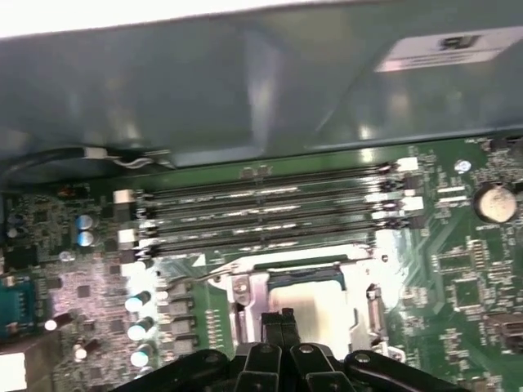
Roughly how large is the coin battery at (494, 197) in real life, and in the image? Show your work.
True size ≈ 2.4 cm
Edges: (494, 180), (494, 223)
Size in pixels = 223 − 180 = 43 px
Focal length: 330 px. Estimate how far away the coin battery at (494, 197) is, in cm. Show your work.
Distance = focal length × true size ÷ size in pixels = 330 × 2.4 ÷ 43 = 18.4 cm
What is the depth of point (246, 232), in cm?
18.0
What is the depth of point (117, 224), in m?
0.16
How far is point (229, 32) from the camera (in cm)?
6.2
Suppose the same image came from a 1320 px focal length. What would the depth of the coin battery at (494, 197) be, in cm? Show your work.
Distance = focal length × true size ÷ size in pixels = 1320 × 2.4 ÷ 43 = 73.7 cm
